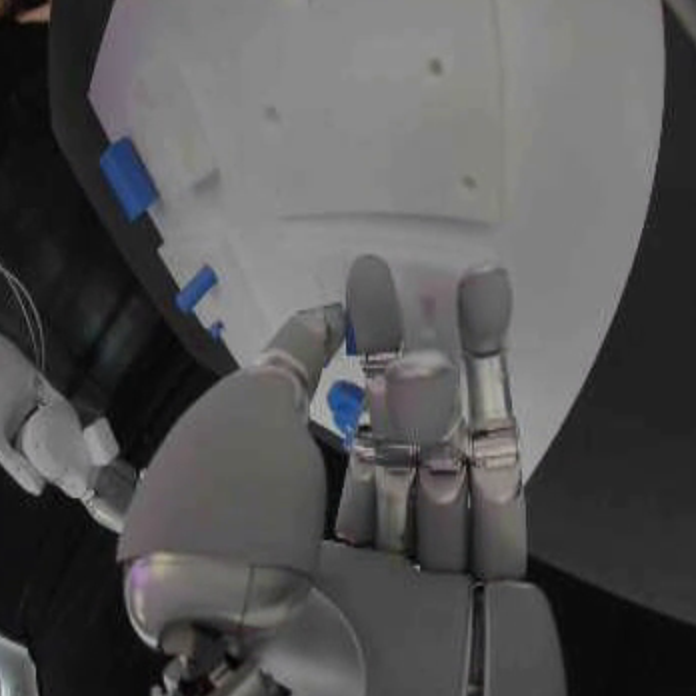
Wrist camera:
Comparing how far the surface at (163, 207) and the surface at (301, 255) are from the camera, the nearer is the surface at (301, 255).
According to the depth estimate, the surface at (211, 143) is 13 cm from the camera.
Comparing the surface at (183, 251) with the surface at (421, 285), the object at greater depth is the surface at (183, 251).
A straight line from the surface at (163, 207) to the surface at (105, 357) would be 111 cm long.
